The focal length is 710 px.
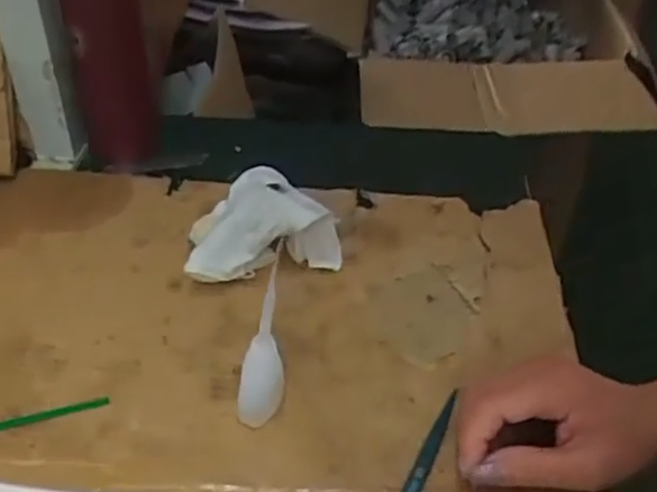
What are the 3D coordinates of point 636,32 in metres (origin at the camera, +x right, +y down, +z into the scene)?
(0.745, -0.521, 1.791)

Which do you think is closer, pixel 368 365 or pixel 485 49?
pixel 368 365

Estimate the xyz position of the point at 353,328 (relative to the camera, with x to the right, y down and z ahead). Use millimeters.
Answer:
(17, 58, 500)

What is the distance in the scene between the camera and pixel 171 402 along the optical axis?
43.7 cm

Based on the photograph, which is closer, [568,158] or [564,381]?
[564,381]

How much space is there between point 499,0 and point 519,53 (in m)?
0.155

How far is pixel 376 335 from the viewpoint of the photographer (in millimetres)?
497

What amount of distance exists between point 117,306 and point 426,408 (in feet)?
0.723

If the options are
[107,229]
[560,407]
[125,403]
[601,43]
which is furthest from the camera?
[601,43]

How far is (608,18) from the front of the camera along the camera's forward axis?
177.8cm

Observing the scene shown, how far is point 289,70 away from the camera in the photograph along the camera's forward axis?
1.286 meters

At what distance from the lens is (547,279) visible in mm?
549

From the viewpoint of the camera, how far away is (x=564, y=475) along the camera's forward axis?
0.392 meters

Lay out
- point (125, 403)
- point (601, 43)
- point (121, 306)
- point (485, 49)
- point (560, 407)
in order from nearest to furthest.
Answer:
1. point (560, 407)
2. point (125, 403)
3. point (121, 306)
4. point (485, 49)
5. point (601, 43)

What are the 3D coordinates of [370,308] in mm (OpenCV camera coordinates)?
(29, 45, 516)

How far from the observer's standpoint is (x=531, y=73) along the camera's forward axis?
135.7 centimetres

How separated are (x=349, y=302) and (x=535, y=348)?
0.130 meters

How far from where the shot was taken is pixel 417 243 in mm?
569

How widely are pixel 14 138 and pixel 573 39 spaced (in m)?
1.514

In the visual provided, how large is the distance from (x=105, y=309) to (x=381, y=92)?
2.821ft

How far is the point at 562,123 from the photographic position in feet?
4.035

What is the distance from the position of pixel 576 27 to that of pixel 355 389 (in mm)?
1553

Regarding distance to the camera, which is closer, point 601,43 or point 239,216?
point 239,216
